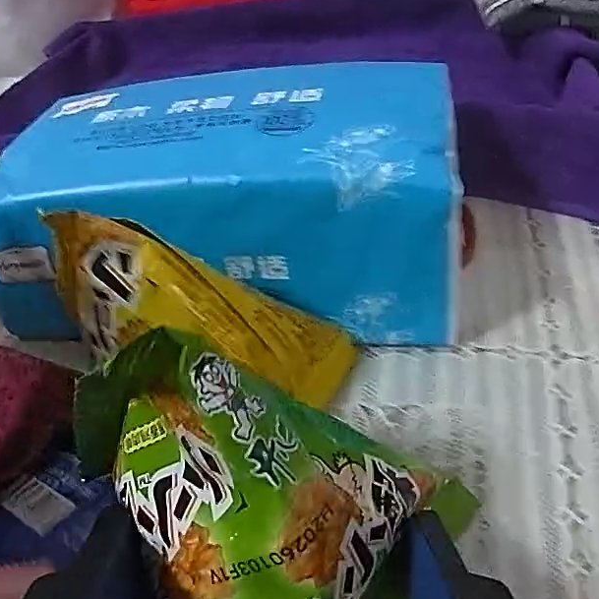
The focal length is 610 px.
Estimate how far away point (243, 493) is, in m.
0.099
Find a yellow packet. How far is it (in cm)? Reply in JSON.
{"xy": [123, 282], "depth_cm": 13.8}
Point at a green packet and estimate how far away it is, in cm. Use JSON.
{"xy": [270, 513], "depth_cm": 9.8}
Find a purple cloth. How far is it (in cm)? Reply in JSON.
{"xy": [544, 127], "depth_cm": 19.5}
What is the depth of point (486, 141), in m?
0.207
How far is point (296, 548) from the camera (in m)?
0.097
